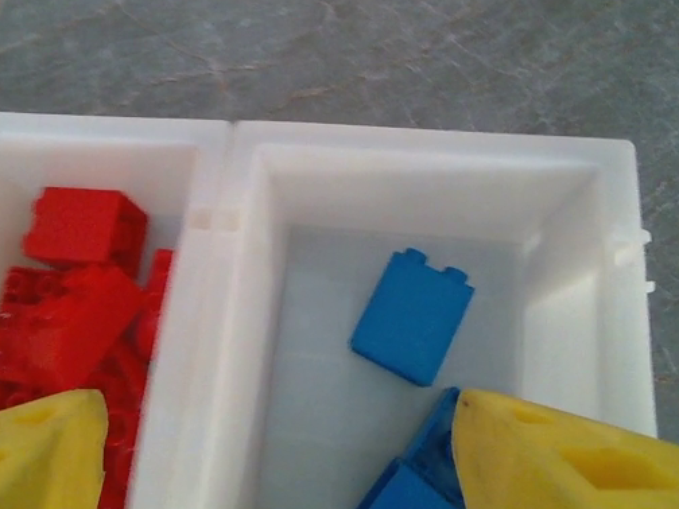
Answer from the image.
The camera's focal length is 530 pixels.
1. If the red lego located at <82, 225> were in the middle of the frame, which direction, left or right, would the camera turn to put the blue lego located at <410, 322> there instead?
Right.
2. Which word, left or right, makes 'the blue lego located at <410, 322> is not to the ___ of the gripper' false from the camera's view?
Right.
